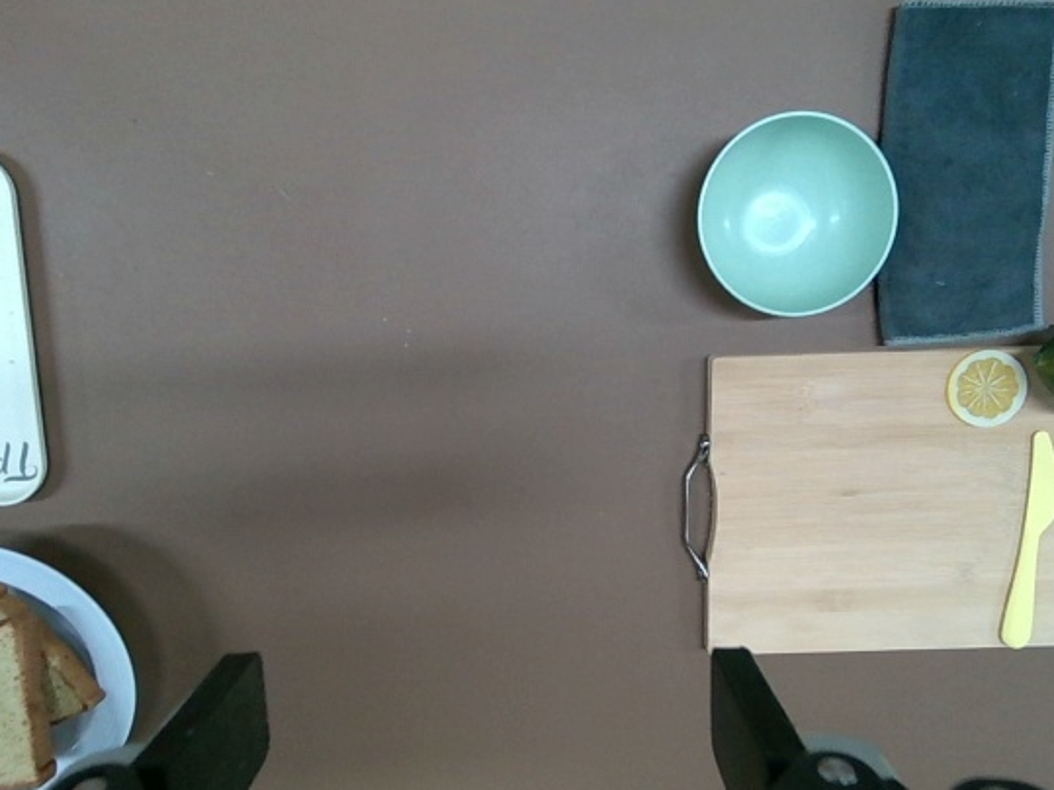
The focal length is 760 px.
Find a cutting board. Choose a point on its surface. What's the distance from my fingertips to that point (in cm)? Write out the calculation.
Where the fingertips would meet: at (490, 661), depth ≈ 16.4 cm
Cutting board: at (898, 503), depth ≈ 57.4 cm
Ahead = object depth − fingertip depth = 57.4 − 16.4 = 41.0 cm
Right of the fingertips ≈ 28.4 cm
Down from the fingertips ≈ 3.0 cm
Total distance = √(ahead² + right² + down²) = √(41.0² + 28.4² + 3.0²) = 50.0 cm
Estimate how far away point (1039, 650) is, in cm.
59.8
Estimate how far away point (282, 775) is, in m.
0.621
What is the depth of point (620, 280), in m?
0.557
